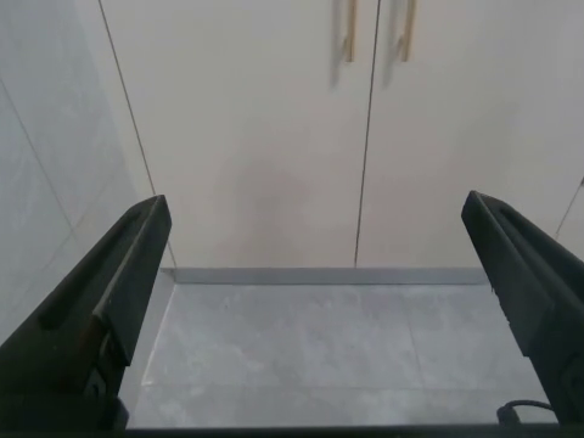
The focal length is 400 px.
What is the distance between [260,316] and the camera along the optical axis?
91.4cm

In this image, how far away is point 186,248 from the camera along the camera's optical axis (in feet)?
2.779

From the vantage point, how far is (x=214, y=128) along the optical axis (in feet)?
2.241

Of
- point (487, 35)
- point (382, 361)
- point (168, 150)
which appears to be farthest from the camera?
point (382, 361)

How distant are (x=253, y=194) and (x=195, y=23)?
1.013 feet

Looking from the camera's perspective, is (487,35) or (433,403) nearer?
(487,35)

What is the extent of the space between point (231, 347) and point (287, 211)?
1.067 feet

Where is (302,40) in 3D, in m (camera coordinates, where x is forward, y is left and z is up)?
(0.597, -0.014, 0.268)

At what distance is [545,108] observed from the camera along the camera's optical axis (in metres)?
0.654

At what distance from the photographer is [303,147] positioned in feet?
2.309

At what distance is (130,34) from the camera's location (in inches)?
23.42

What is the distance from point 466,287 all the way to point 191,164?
0.712 metres

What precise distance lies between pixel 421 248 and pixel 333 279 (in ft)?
0.775

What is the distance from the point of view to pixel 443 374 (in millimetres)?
794

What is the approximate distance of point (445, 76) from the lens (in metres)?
0.625

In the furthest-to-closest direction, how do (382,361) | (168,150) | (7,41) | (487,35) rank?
(382,361) > (168,150) > (487,35) > (7,41)

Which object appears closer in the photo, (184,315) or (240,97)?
(240,97)

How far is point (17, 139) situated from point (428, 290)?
0.875 m

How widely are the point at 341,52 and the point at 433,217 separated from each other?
376mm

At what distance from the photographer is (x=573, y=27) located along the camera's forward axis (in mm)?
578

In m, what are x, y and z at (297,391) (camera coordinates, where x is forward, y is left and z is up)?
(0.773, -0.009, -0.340)

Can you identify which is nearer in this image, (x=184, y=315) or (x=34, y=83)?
(x=34, y=83)

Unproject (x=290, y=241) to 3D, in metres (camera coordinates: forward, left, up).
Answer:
(0.835, 0.006, -0.048)
